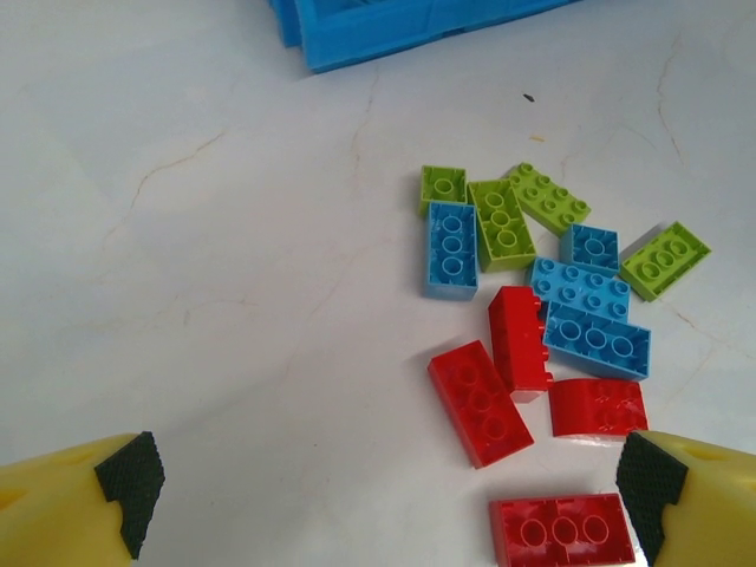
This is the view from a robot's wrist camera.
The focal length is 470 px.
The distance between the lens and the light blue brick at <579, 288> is 29.5 centimeters.
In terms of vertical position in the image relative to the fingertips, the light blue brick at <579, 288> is further up.
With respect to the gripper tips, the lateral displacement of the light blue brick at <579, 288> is 12.5 centimeters to the right.
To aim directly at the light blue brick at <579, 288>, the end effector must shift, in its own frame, down.
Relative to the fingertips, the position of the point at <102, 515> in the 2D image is lower.
